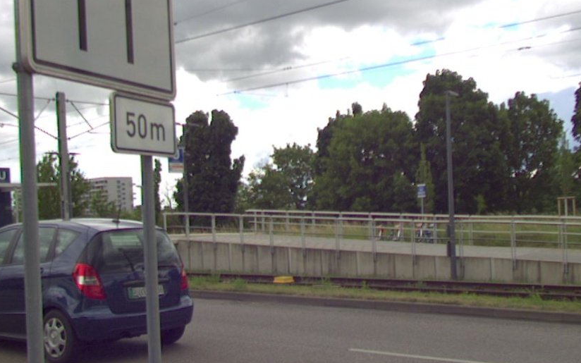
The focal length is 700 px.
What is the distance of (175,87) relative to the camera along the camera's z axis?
4.42 metres

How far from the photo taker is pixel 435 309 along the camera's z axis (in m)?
11.0

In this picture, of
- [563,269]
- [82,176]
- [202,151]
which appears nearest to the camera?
[563,269]

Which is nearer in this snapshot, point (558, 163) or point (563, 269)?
point (563, 269)

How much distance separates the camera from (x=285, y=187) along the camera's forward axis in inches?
1734

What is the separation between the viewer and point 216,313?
6.89 metres

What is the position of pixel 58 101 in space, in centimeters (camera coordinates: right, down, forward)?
(-1025, -342, 3102)

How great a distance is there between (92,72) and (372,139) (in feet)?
132

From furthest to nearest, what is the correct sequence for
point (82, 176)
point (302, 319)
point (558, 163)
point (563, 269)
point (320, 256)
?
point (82, 176)
point (558, 163)
point (320, 256)
point (563, 269)
point (302, 319)

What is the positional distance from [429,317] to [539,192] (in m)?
37.5

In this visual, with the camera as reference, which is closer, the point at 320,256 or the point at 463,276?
the point at 463,276

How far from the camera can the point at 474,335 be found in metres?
8.88

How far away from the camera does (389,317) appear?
34.9 feet

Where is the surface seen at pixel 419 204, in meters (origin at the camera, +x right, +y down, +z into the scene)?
(7.12, 1.22, 39.02)

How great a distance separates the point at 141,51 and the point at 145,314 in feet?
10.0

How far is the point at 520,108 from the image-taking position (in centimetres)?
4835

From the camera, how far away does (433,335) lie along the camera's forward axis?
8.99m

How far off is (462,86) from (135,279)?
42.4 metres

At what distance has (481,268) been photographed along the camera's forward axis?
17627mm

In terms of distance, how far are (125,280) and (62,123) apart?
84.8ft

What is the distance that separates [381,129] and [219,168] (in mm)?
17367

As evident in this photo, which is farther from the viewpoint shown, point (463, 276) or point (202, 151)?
point (202, 151)

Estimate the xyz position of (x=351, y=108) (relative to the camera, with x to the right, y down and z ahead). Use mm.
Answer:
(4402, -5127, 51425)
